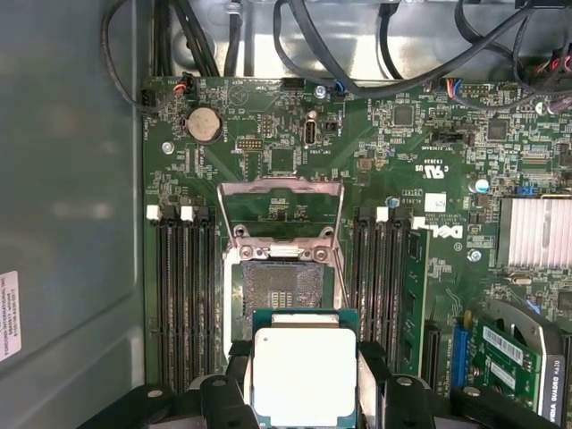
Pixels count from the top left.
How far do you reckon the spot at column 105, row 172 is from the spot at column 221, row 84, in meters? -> About 0.088 meters
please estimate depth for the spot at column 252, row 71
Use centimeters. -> About 23.3 centimeters
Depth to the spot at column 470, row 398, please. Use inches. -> About 3.8 inches
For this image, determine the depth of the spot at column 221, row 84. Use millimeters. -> About 220 millimeters
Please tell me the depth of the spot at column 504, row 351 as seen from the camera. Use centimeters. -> About 17.9 centimeters
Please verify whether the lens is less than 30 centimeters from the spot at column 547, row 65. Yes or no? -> Yes
